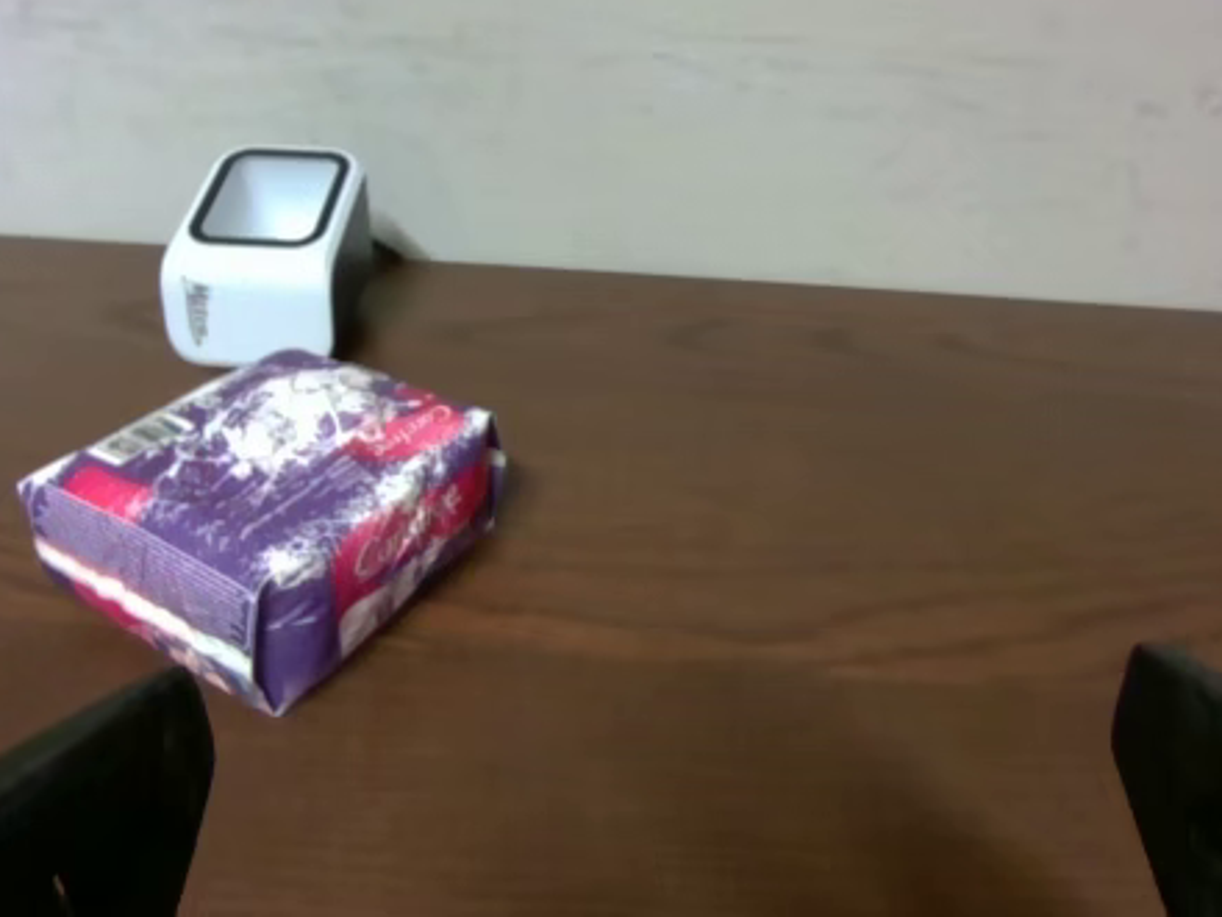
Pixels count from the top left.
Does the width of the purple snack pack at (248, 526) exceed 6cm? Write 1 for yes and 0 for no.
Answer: 1
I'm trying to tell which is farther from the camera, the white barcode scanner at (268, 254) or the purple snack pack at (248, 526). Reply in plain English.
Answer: It's the white barcode scanner.
